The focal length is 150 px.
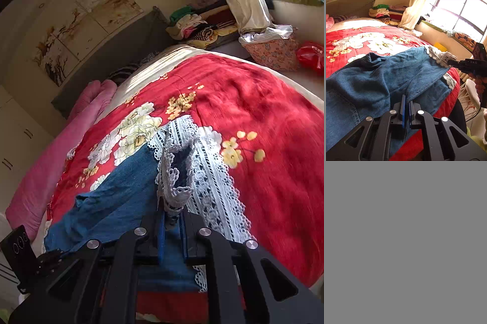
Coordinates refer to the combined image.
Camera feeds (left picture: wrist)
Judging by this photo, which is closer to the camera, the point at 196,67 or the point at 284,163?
the point at 284,163

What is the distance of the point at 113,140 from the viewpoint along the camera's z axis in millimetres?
457

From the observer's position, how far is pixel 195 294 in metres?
0.114

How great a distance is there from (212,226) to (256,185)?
6.6 centimetres

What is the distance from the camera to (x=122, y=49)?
1599 mm

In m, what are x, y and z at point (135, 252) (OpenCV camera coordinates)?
(-0.013, 0.043, 0.063)

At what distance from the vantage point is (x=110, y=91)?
125.4cm

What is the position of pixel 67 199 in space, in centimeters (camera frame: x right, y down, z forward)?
(-34.5, 13.3, 46.6)

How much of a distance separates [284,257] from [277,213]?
47 millimetres

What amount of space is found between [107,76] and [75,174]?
1.841 metres

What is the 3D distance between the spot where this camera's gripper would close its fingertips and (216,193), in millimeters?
64

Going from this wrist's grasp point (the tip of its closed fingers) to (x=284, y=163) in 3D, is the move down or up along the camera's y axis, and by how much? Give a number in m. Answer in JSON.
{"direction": "up", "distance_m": 0.037}

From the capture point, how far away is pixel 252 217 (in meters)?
0.130

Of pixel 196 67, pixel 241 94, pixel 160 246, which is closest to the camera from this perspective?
pixel 160 246

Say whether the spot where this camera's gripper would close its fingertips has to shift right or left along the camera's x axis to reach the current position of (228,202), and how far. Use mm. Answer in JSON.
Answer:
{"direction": "right", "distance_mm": 63}

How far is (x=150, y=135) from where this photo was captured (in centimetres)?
33.9

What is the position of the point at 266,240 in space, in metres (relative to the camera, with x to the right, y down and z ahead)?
(0.101, 0.077, 0.108)

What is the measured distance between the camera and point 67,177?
1.731ft

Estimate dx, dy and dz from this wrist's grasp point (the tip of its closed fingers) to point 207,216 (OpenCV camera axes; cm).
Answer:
(3.9, 2.1, 2.5)

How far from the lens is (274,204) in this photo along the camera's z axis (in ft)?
0.395

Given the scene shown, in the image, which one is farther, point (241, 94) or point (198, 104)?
point (198, 104)

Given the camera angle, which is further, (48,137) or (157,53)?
(48,137)

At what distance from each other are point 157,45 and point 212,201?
2098mm

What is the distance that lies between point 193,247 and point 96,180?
14.61 inches

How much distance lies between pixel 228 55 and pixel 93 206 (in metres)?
1.608

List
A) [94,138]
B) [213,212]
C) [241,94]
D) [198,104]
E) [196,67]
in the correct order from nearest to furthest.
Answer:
[213,212] < [241,94] < [198,104] < [196,67] < [94,138]

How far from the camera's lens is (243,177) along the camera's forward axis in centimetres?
15.9
